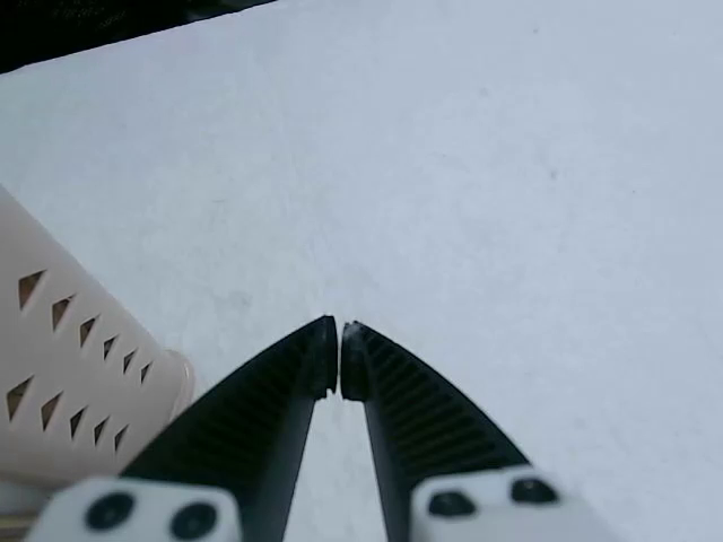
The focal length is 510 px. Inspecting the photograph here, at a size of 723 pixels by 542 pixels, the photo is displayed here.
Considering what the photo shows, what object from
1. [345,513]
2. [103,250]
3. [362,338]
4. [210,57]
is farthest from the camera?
[210,57]

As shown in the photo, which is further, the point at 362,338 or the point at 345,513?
the point at 345,513

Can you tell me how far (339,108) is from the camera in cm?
34.2

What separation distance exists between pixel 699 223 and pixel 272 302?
239 mm

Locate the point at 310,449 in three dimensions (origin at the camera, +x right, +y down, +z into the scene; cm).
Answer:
(-2.1, 8.7, 24.1)

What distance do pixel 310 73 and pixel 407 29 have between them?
80 mm

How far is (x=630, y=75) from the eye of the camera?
13.34 inches

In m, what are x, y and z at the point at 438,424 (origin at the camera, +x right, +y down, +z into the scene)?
(0.016, 0.030, 0.097)

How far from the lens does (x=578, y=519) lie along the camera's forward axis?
0.072 m

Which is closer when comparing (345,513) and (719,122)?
(345,513)

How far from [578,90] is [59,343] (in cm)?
32.6

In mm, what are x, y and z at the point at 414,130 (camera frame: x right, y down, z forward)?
(38, -86, 330)

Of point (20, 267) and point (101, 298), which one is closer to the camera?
point (20, 267)

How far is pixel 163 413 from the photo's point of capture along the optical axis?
23.3cm

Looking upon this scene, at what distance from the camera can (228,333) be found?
0.272 meters

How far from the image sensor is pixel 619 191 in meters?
0.298

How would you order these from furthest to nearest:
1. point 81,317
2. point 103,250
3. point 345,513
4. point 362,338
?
point 103,250, point 345,513, point 81,317, point 362,338

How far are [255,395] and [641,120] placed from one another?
1.035ft

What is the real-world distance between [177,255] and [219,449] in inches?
8.93

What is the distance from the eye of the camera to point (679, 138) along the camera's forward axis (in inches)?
12.28

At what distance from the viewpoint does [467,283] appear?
277mm

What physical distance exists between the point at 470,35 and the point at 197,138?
204mm

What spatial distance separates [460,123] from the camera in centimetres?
33.0
